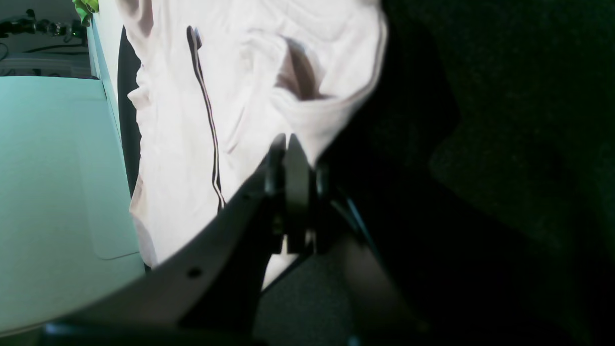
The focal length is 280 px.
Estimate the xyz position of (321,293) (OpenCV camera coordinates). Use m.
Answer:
(0.006, 0.059, 0.134)

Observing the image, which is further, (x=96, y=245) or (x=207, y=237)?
(x=96, y=245)

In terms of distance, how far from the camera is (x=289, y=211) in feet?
0.305

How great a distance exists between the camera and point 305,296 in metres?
0.145

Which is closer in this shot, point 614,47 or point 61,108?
point 614,47

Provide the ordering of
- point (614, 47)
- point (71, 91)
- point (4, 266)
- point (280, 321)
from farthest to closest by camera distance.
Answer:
point (71, 91) > point (4, 266) > point (280, 321) > point (614, 47)

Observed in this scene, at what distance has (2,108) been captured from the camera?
594 millimetres

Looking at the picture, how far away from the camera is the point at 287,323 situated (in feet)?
0.540

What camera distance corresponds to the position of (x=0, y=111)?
59.0cm

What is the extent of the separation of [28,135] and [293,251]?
0.798 metres

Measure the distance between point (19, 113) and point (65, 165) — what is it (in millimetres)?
154

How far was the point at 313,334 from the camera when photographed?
14.5cm

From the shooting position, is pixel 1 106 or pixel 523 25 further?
pixel 1 106

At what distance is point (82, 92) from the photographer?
2.189ft

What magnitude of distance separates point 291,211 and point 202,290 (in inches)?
1.74

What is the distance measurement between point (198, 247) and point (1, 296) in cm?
72.6

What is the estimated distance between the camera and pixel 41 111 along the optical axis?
62.2 cm

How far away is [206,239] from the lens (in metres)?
0.067

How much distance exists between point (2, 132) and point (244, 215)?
82.2cm

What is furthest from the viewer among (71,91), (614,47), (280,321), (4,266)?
(71,91)

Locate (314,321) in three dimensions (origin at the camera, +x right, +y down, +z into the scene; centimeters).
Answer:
(0.3, 7.7, 14.2)

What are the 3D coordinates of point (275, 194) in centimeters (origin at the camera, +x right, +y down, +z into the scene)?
(-1.0, 0.7, 8.9)

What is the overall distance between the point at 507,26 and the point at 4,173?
2.754 feet
